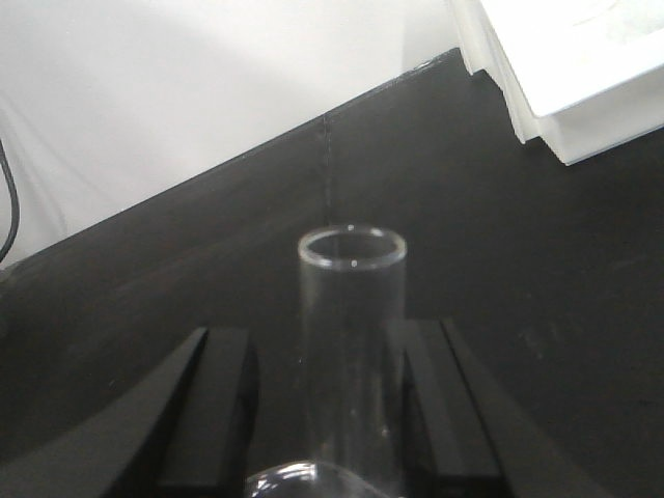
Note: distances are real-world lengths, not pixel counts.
Input: How distant is the point at (149, 37) from the point at (323, 479)? Tell me briefly.
Output: ~0.520m
Input: How distant is the point at (385, 173) from the point at (233, 392)? Tell me briefly.
Output: ~0.366m
Input: How distant is the point at (625, 197) from the point at (580, 164)? Tell me briefly.
Output: ~0.044m
Input: Camera-to-point at (233, 392) range? Tell me briefly.
Output: 0.086m from the camera.
Input: I'd like the distance from the camera to the point at (75, 240). Tell me briefly.
Output: Estimated at 0.677m.
Input: The point at (625, 197) and the point at (323, 479): which is further from the camera? Tell me briefly.
Output: That would be the point at (625, 197).
Input: which of the point at (580, 164) and the point at (385, 173) does the camera see from farther away
Tell me briefly.
Output: The point at (385, 173) is further.
Input: Compute the depth of the point at (149, 37) in camera coordinates. Tell me briefly.
Output: About 0.531m from the camera.
